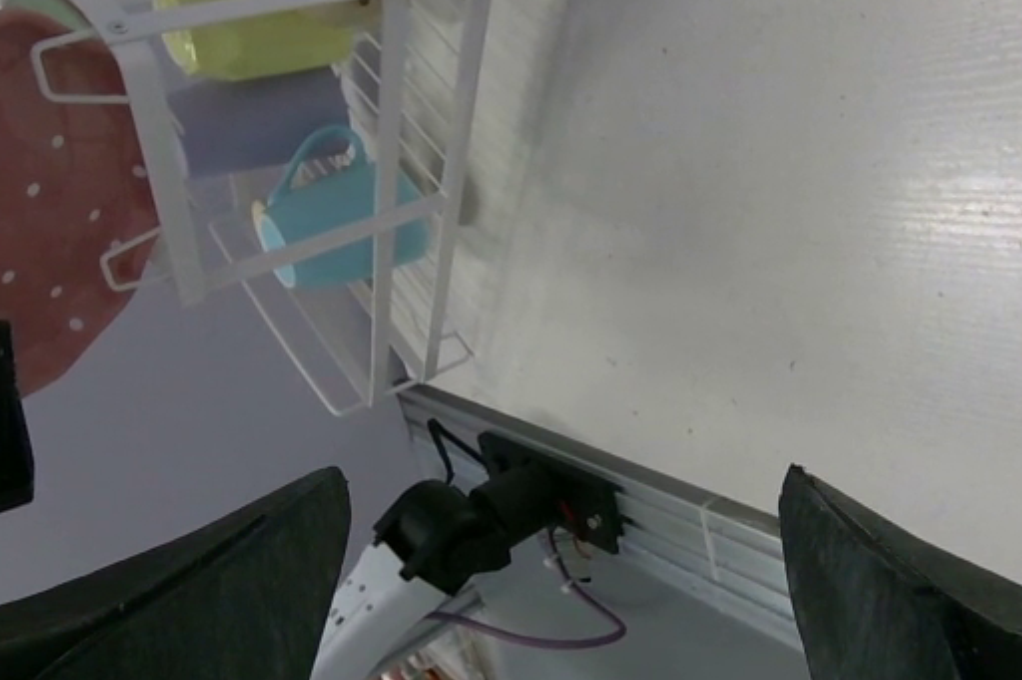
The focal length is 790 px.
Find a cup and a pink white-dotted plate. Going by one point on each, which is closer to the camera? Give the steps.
Cup: pixel (296, 214), depth ≈ 54.9 cm
Pink white-dotted plate: pixel (42, 188), depth ≈ 35.9 cm
Comparison: 35.9 < 54.9
Closer: pink white-dotted plate
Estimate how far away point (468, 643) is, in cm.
116.0
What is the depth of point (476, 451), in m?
0.796
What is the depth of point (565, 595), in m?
0.799
